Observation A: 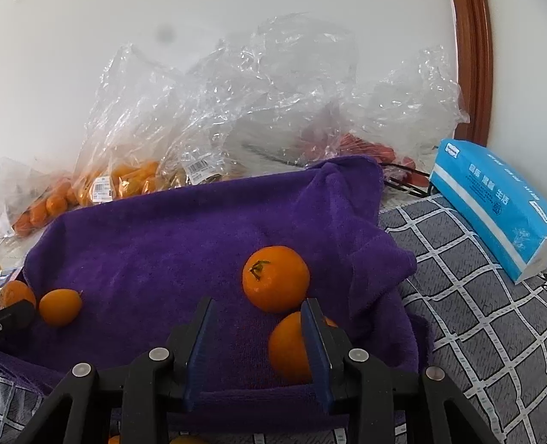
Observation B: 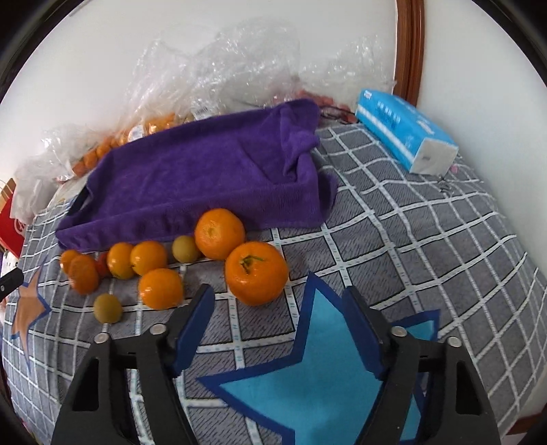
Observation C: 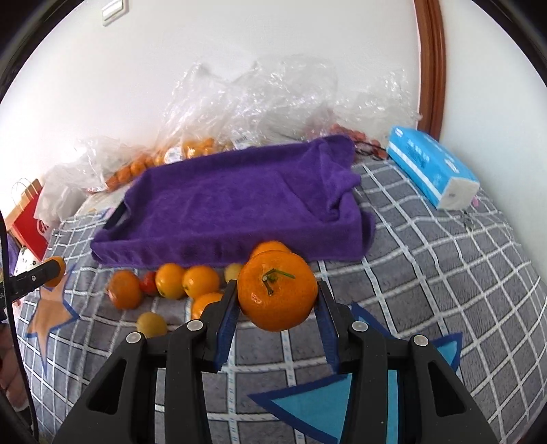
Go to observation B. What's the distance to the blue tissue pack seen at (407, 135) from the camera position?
0.20 m

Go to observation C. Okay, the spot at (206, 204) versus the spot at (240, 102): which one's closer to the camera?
the spot at (206, 204)

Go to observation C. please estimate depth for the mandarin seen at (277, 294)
0.09 m

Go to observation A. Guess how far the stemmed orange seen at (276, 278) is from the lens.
0.15 m

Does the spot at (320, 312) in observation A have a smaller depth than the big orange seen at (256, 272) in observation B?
yep

